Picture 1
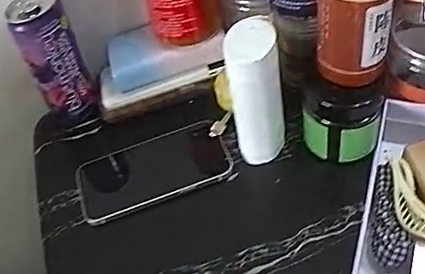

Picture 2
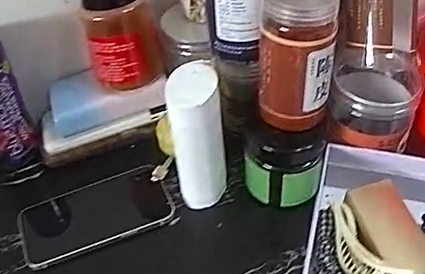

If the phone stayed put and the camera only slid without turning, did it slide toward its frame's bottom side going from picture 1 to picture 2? no
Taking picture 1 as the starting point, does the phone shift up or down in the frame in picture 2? down
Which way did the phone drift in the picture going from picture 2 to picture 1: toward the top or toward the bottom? toward the top
